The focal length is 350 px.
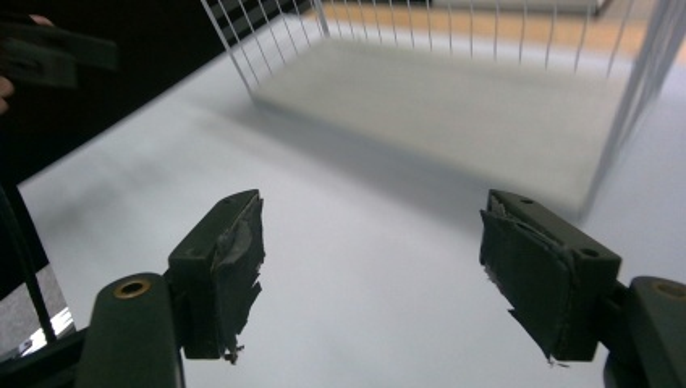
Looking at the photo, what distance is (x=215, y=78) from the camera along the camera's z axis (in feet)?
1.747

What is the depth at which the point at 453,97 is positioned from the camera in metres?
0.332

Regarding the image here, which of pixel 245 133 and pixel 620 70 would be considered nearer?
pixel 620 70

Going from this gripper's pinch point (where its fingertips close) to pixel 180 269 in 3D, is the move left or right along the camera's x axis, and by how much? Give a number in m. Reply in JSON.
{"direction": "left", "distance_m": 0.041}

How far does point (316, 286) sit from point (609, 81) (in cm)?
29.6

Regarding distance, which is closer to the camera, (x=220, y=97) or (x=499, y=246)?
(x=499, y=246)

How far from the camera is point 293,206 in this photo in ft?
1.042

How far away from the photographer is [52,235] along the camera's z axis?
1.261ft

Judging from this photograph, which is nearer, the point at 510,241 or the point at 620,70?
the point at 510,241

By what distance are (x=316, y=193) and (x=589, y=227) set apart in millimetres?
209

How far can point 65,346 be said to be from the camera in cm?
6.1

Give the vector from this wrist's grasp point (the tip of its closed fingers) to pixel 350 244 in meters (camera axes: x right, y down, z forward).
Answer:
(-0.002, 0.031, 0.162)

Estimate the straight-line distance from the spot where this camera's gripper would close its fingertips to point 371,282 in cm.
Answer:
14.7

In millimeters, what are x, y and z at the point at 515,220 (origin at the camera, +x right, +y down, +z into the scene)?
(44, 6, 88)

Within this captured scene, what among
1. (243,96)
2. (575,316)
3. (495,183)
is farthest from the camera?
(243,96)

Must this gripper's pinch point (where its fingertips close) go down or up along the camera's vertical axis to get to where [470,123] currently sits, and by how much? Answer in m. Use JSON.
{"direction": "up", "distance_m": 0.070}

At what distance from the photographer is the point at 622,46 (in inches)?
12.41

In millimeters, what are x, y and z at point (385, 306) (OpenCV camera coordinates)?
(30, 74, 234)

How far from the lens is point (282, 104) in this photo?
409 mm

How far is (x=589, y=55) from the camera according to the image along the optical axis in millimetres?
322

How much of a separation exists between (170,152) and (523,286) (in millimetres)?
437

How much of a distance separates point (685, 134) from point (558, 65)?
116 millimetres

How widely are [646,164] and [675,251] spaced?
71mm

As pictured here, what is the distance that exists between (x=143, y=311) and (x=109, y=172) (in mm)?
459

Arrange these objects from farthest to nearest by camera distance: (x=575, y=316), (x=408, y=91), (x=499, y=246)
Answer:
1. (x=408, y=91)
2. (x=499, y=246)
3. (x=575, y=316)

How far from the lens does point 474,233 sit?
0.822ft

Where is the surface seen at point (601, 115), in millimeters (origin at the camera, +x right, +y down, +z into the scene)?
(202, -62, 271)
